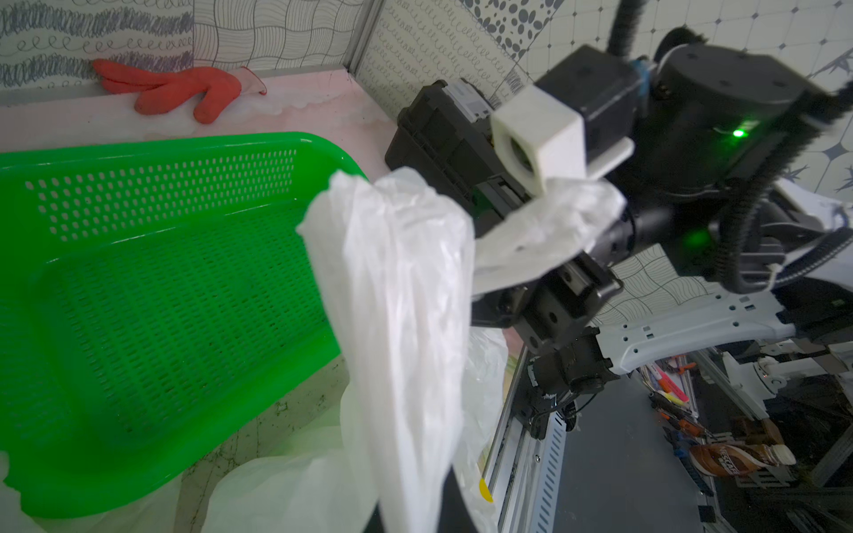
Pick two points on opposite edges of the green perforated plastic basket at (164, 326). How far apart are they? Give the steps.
Actual size ≈ 28.8 cm
Edges: (180, 140), (180, 472)
Apparent size = 472 - 140 = 332 px
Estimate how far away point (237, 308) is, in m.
0.352
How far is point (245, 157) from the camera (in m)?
0.365
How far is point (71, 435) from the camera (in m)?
0.224
